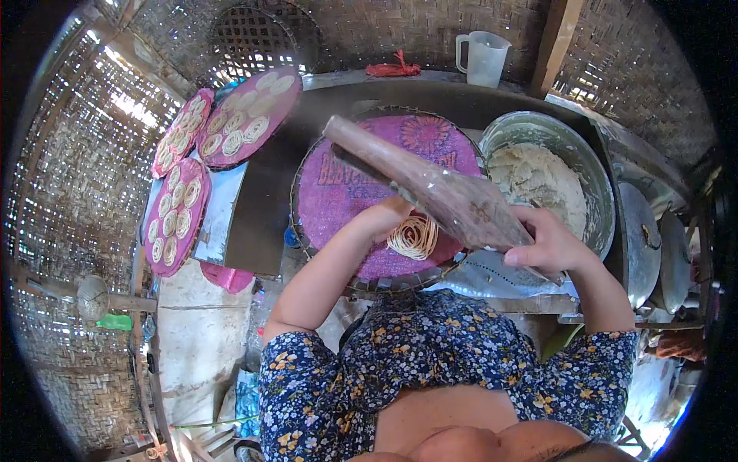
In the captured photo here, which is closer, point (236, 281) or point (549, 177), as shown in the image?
point (549, 177)

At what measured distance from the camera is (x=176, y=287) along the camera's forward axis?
2.728 ft

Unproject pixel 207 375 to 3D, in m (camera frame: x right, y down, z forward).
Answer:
(-0.965, 0.851, 0.962)

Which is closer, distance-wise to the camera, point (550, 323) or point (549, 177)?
point (549, 177)

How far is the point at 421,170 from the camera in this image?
201mm

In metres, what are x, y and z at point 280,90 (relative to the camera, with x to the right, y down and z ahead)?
(-0.229, -0.366, 0.499)

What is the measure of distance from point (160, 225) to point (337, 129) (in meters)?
0.696

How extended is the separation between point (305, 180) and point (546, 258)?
1.437 ft

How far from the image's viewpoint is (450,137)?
424 mm

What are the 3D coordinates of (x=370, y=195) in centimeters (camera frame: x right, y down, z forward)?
(0.2, -6.9, 44.0)

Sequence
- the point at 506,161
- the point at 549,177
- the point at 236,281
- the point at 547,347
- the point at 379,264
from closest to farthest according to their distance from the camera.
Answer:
the point at 379,264
the point at 549,177
the point at 506,161
the point at 236,281
the point at 547,347

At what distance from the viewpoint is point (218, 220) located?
46.8cm

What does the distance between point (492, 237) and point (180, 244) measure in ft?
2.165

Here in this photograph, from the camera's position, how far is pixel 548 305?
1.558 feet

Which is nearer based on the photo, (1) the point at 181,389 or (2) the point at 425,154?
(2) the point at 425,154

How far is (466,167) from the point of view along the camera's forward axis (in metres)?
0.403

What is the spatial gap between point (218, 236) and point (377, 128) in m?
0.426

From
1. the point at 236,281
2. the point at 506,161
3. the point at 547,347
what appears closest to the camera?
the point at 506,161

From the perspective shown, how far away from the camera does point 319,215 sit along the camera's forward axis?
442 millimetres

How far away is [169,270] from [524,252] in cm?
73.9

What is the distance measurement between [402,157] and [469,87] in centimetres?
59.5

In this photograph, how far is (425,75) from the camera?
618mm

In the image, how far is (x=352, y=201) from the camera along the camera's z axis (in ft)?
1.446
